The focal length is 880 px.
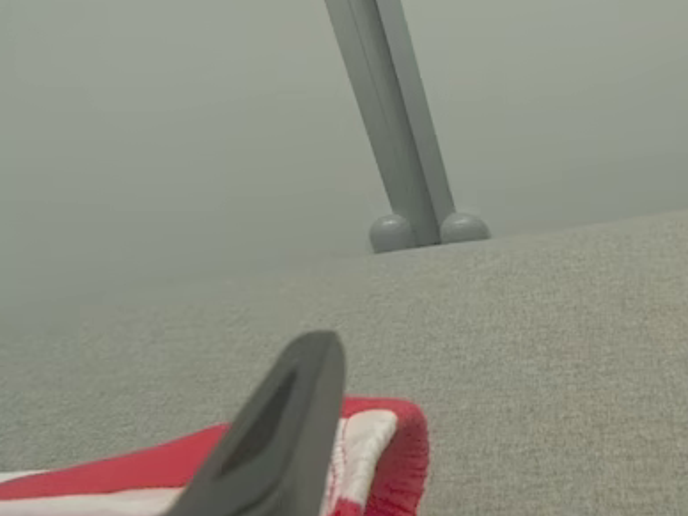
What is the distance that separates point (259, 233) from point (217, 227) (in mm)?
38

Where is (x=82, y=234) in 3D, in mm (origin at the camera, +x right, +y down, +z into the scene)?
(-233, -20, 852)

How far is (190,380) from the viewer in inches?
14.09

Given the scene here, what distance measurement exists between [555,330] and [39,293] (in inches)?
27.15

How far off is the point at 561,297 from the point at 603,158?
0.368m

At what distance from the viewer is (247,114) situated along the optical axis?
29.55 inches

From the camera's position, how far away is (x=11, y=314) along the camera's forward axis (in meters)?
0.494

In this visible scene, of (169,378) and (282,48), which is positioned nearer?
(169,378)

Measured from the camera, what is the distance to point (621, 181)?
67.7cm

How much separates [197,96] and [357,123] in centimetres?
13.2

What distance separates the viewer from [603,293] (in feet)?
1.084

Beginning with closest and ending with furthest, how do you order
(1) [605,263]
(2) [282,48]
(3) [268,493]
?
(3) [268,493]
(1) [605,263]
(2) [282,48]

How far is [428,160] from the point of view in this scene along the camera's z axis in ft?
2.358

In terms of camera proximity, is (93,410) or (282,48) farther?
(282,48)

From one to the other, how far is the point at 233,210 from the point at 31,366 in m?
0.392

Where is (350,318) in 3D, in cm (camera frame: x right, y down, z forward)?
(0.3, 2.5, 37.2)

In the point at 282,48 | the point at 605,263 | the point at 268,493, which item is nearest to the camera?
the point at 268,493

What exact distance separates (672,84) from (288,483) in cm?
61.6

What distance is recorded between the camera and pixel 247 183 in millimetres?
784

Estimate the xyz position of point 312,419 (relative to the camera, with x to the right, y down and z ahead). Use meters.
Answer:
(-0.003, 0.017, 0.093)

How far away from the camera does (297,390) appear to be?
96 millimetres

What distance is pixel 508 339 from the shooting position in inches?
12.53
